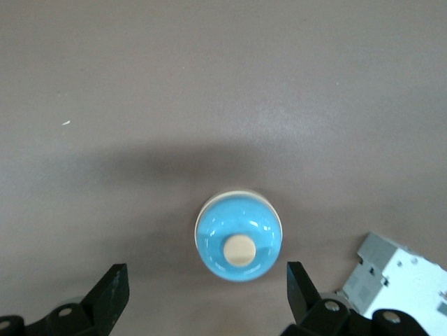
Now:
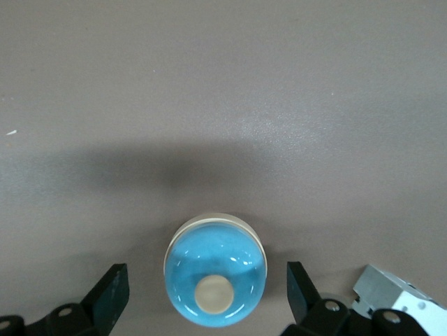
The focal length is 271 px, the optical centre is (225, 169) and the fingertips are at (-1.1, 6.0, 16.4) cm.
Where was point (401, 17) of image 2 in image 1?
[398, 14]
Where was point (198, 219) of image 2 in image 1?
[222, 193]
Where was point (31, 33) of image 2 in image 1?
[80, 38]
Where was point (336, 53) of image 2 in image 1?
[340, 48]
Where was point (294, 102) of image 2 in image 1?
[304, 92]
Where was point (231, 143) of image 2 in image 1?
[250, 128]
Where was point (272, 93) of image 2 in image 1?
[284, 84]
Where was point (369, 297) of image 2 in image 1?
[370, 257]
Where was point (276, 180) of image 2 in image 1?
[289, 159]
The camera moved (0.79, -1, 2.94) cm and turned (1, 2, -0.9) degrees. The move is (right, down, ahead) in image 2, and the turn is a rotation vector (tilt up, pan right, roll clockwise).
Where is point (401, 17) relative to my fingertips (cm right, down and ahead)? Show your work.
Match in image 1: (398, 14)
Lens distortion: small
Corrected for the turn = (398, 14) rotated by (-1, -2, 0.9) degrees = (386, 26)
Parallax in x = 386 − 401 = -15 px
Pixels from centre = 386 − 225 = 161 px
Depth = (focal length × move right − pixels from centre × move ahead) / parallax = (271 × 0.79 − 161 × 2.94) / (-15) = (214.09 − 473.34) / (-15) = -259.25 / (-15) = 17.3 cm
Right of the camera ≈ 11.4 cm
Down from the camera ≈ -9.8 cm
Offset = (right, down, depth) − fingertips = (11.4, -9.8, 17.3) − (-1.1, 6.0, 16.4) = (12.5, -15.8, 0.9) cm
If I closed now, would that point be between the fingertips? no
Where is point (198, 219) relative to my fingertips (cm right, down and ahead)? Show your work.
Match in image 1: (222, 193)
Lens distortion: small
Corrected for the turn = (222, 193) rotated by (-1, -2, 0.9) degrees = (212, 198)
Parallax in y = 198 − 219 = -21 px
Pixels from centre = 198 − 169 = 29 px
Depth = (focal length × move down − pixels from centre × move ahead) / parallax = (271 × (-1) − 29 × 2.94) / (-21) = (-271 − 85.26) / (-21) = -356.26 / (-21) = 17.0 cm
Right of the camera = (x − centre x) × depth / focal length = (198 − 225) × 17.0 / 271 = -1.7 cm
Down from the camera = (y − centre y) × depth / focal length = (219 − 169) × 17.0 / 271 = 3.1 cm
Offset = (right, down, depth) − fingertips = (-1.7, 3.1, 17.0) − (-1.1, 6.0, 16.4) = (-0.6, -2.9, 0.6) cm
If I closed now, would that point be between the fingertips? no
